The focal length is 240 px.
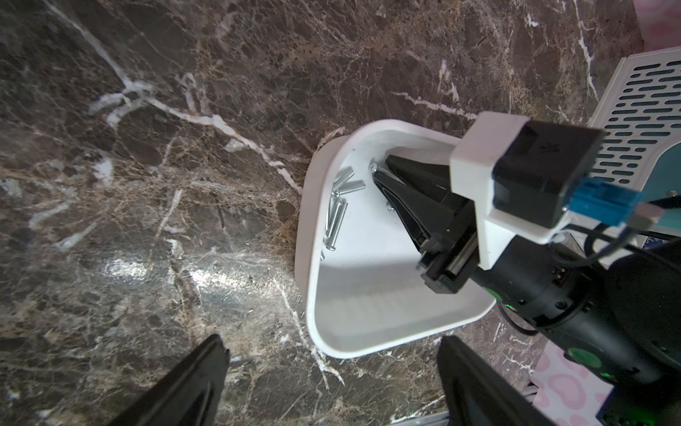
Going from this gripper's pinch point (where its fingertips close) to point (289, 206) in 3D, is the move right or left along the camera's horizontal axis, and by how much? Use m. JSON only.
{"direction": "left", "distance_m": 0.036}

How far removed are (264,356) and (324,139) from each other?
0.193m

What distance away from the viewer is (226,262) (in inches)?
7.33

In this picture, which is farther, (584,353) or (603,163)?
(603,163)

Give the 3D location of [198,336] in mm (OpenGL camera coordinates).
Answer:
(-107, -92, -190)

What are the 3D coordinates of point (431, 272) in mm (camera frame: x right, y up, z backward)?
(73, -41, -177)

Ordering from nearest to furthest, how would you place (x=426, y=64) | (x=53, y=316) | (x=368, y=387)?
(x=53, y=316) < (x=426, y=64) < (x=368, y=387)

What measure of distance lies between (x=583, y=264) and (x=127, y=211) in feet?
0.926

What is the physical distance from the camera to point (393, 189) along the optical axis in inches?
8.03

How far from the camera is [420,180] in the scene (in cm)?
19.7

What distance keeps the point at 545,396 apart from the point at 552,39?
78.6 cm

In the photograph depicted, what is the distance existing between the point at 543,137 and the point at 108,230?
0.235 meters

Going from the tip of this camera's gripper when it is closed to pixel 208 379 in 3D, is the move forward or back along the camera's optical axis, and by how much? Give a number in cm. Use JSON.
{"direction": "back", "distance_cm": 1.9}

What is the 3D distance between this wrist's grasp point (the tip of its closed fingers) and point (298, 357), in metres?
0.174

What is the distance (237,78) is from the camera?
160 mm

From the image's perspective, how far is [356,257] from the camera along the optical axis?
0.793 ft

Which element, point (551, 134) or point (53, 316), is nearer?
point (551, 134)

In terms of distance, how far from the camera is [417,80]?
0.227m

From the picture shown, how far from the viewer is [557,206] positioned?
0.092 metres

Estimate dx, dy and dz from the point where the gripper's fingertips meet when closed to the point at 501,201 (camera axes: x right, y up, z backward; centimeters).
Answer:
(7.8, 5.6, -1.5)

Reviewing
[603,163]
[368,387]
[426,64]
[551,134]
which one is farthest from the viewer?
[603,163]

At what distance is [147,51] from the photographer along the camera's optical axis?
0.449 feet

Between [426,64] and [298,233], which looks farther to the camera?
[426,64]

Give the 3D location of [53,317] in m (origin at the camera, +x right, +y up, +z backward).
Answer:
(-0.172, -0.060, -0.146)

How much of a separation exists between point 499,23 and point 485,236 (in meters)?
0.255

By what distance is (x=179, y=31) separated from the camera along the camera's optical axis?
14.1cm

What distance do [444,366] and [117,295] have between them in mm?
198
